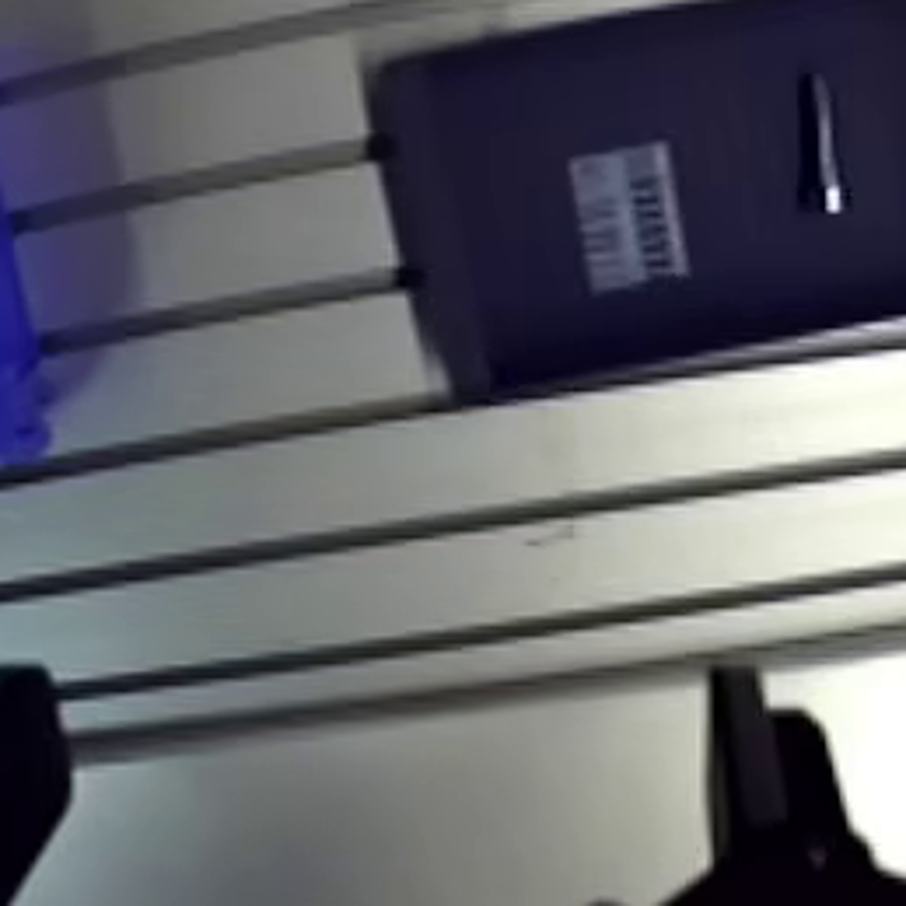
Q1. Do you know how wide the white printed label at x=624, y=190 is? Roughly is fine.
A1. That'd be about 0.04 metres.

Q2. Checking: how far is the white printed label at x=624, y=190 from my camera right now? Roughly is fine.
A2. Depth: 0.47 metres.

